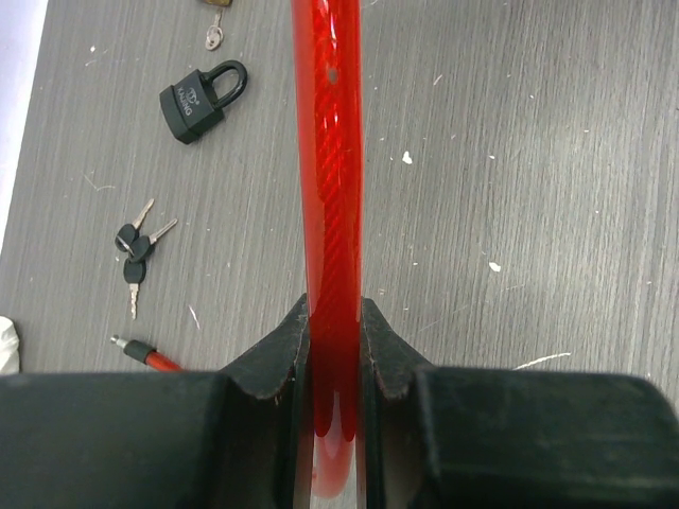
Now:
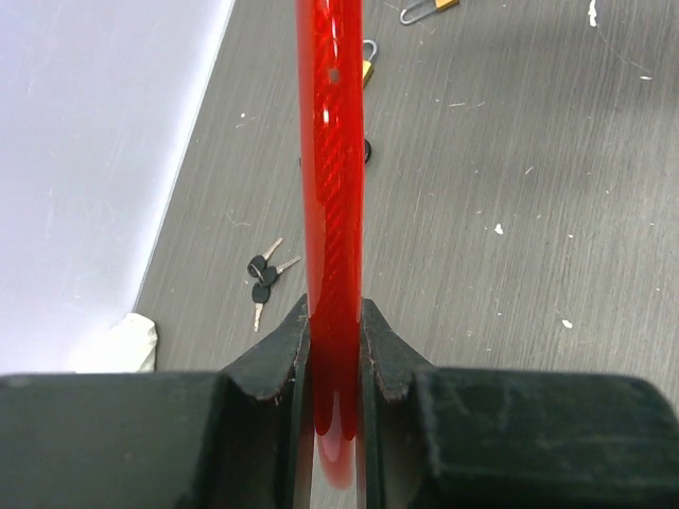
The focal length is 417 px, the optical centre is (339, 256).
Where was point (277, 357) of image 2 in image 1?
on the gripper
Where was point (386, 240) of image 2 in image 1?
[275, 187]
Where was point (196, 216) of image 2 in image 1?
[51, 184]
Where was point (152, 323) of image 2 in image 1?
[9, 323]
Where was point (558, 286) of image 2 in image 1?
[482, 221]
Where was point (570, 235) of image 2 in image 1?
[491, 156]
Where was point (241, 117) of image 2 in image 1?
[91, 51]
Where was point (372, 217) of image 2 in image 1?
[257, 161]
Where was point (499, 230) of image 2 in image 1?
[407, 159]
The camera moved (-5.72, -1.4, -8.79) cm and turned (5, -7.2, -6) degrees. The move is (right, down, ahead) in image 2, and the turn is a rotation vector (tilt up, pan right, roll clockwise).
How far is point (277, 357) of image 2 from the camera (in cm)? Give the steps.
In image 1: it moves with the camera, so can't triangulate
Depth ~ 8.7 cm
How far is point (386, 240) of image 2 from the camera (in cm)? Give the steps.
In image 1: (275, 187)
Lens distortion: small
Without the rotation = (275, 187) rotated by (-5, 7.2, 6) degrees = (334, 221)
Shift in x = 334 - 386 = -52 px
Pixels from centre = 334 - 339 = -5 px
Depth = (focal length * move right - pixels from centre * move ahead) / shift = (417 * (-5.72) - (-5) * (-8.79)) / (-52) = (-2385.24 - 43.95) / (-52) = -2429.19 / (-52) = 46.7 cm
